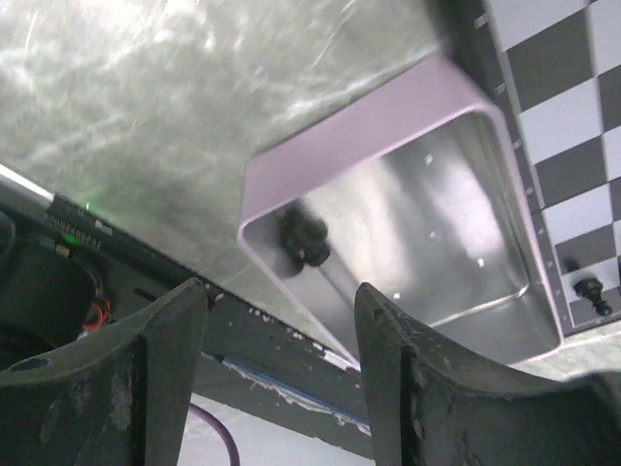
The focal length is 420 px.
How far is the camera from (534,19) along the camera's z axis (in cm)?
16.3

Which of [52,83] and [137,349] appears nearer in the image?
[137,349]

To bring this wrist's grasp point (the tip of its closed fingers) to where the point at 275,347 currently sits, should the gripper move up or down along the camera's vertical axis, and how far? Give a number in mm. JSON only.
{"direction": "down", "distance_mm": 70}

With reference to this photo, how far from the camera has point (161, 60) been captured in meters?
0.178

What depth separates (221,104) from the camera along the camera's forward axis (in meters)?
0.193

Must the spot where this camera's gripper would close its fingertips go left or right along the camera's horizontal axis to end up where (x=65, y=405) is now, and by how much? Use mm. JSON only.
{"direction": "left", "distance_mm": 23}

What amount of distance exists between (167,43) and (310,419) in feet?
1.149

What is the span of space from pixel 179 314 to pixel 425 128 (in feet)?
0.346

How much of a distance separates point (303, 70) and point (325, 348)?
21.8 cm

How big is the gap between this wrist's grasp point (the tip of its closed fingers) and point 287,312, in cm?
15.5

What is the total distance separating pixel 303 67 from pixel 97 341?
14.4 centimetres

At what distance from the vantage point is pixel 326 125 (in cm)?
19.4

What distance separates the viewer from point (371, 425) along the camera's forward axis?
0.115 meters

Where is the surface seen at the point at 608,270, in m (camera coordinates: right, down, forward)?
(0.186, 0.023, 0.264)

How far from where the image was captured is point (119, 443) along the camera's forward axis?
0.075m

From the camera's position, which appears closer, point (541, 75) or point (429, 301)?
point (541, 75)

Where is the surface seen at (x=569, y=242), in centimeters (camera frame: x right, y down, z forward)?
(14.9, 0.5, 24.5)

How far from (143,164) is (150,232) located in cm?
4.6

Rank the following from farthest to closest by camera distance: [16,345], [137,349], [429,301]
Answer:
[429,301], [16,345], [137,349]

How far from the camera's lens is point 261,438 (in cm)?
42.4

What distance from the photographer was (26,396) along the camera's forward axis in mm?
48

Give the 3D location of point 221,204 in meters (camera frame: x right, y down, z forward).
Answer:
(-0.050, -0.016, 0.232)

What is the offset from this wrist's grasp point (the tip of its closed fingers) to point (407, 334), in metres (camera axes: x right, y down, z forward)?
(0.032, 0.004, -0.056)

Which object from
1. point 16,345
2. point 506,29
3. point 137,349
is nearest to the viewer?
point 137,349

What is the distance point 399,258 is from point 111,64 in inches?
7.46

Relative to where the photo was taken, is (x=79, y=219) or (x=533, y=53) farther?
(x=79, y=219)

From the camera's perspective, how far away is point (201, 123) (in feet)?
0.653
